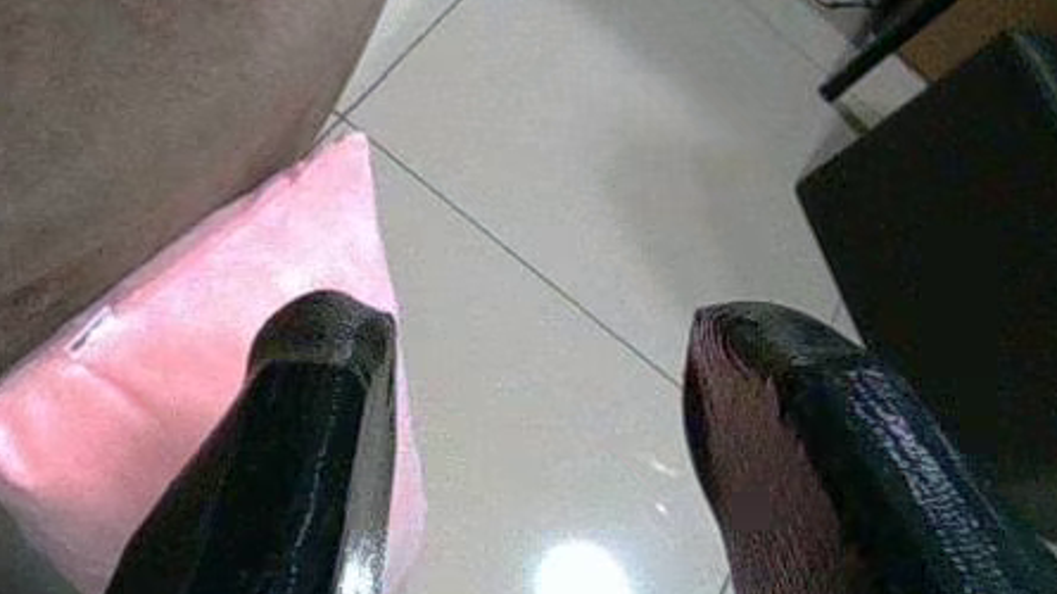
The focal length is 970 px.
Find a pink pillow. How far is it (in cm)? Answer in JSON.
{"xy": [219, 333], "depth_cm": 48.8}
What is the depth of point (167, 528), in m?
0.065
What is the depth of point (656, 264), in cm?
103.3
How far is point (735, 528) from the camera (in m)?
0.092
